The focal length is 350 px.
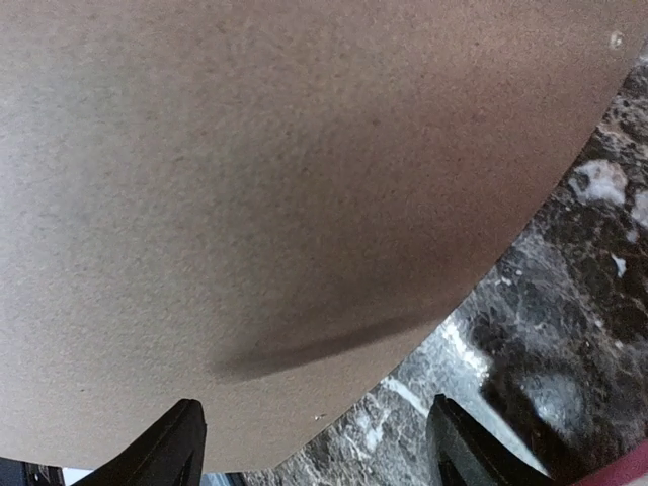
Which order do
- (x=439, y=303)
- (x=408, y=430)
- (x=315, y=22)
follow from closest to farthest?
(x=315, y=22) < (x=439, y=303) < (x=408, y=430)

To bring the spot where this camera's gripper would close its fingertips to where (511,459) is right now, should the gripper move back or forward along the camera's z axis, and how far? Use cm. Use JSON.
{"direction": "back", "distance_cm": 3.6}

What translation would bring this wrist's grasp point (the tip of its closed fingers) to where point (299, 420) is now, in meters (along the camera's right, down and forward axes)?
(-0.007, 0.029, 0.052)

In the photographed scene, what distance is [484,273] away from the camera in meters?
0.100

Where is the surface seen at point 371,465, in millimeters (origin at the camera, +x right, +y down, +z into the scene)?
(27, 105, 140)

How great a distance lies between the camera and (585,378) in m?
0.072

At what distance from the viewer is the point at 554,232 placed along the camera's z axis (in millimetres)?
82

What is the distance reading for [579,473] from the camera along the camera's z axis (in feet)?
0.222

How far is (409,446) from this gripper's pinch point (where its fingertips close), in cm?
5.8

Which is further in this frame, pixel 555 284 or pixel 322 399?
pixel 322 399

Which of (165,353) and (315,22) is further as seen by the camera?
(165,353)

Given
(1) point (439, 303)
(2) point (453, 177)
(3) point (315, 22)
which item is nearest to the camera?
(3) point (315, 22)

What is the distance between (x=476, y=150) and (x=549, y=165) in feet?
0.093

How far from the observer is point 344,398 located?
0.139 meters

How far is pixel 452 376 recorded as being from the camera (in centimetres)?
10.9

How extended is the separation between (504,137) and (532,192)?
2.5 centimetres

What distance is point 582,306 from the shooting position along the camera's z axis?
0.074 meters

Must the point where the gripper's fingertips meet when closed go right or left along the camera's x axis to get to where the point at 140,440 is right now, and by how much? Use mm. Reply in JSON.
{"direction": "left", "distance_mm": 42}

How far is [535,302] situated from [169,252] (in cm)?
9.6

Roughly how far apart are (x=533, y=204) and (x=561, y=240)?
0.014 metres

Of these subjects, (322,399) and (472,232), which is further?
(322,399)

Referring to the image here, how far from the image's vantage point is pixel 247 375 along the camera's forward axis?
10.0 centimetres

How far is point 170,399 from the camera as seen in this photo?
9.9cm

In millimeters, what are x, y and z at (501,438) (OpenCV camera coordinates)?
(62, 65, 92)

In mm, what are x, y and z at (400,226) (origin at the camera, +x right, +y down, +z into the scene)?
(18, -4, 73)

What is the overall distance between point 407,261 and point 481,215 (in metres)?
0.022
